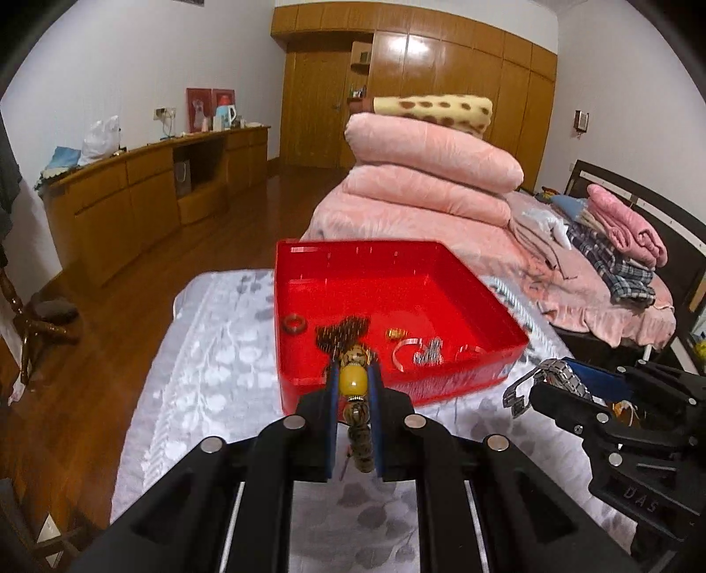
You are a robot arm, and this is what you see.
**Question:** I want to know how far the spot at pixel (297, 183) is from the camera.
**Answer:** 263.5 centimetres.

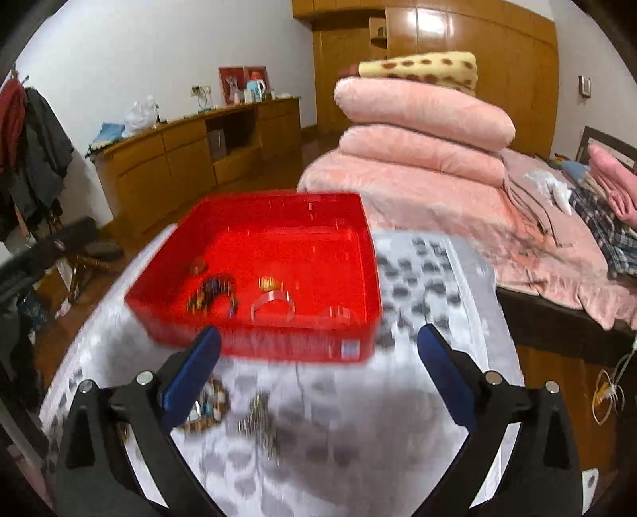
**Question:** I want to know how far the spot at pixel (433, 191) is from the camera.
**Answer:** 64.2 centimetres.

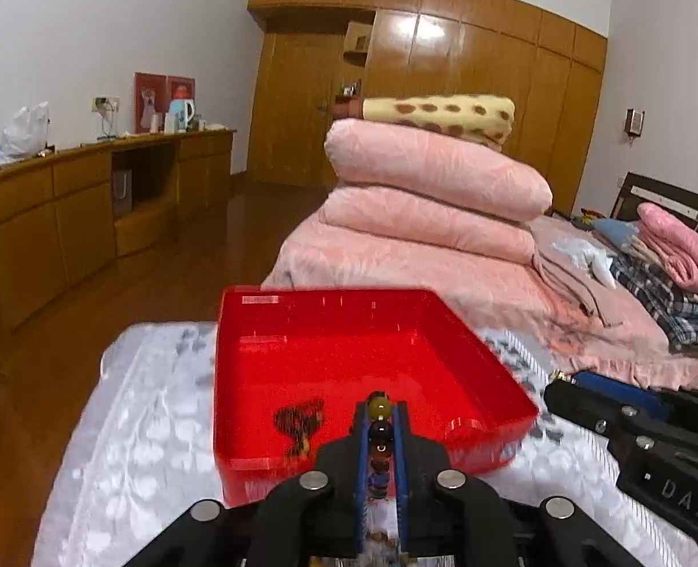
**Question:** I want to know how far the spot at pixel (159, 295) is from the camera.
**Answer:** 138.2 centimetres.

